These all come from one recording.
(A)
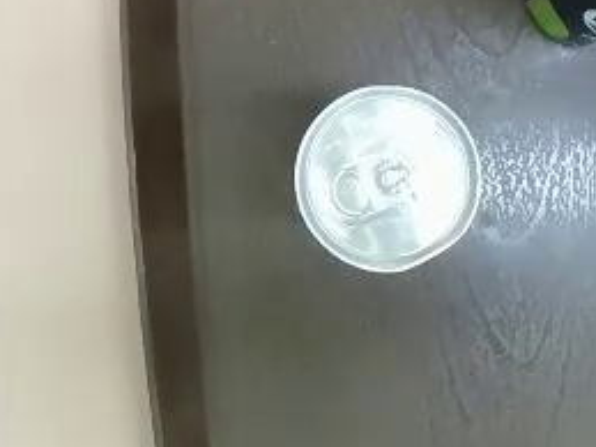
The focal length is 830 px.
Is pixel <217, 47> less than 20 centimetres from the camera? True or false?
false
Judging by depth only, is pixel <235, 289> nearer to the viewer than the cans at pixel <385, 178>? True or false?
false
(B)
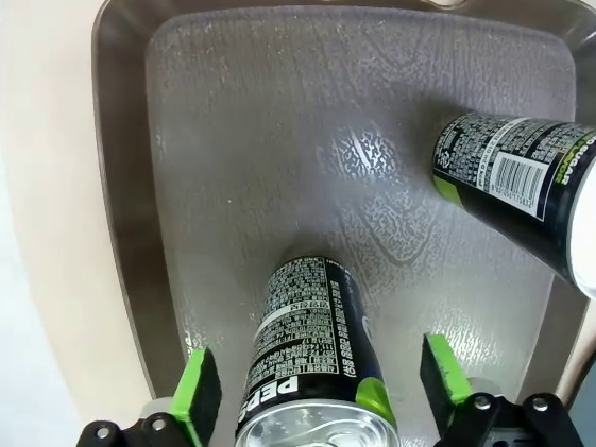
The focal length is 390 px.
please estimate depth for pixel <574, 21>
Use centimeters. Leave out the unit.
15.7
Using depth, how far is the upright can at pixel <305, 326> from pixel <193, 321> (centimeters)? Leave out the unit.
11.0
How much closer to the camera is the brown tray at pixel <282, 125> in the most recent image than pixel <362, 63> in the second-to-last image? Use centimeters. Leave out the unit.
15.3
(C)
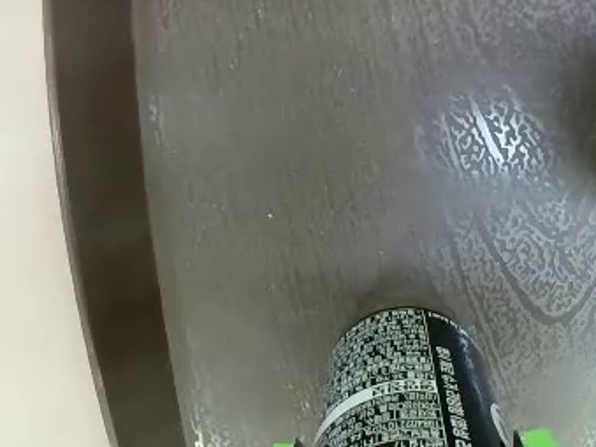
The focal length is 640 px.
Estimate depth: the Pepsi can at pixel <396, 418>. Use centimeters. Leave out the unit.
13.4
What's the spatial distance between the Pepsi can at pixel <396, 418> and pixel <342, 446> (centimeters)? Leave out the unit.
1.4
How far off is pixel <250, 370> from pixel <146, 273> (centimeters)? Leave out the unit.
4.9
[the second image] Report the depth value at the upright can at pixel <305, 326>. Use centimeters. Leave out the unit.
13.6
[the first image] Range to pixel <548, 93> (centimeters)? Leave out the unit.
33.9
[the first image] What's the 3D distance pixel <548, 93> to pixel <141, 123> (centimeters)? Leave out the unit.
16.8
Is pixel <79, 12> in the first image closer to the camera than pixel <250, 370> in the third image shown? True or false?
false
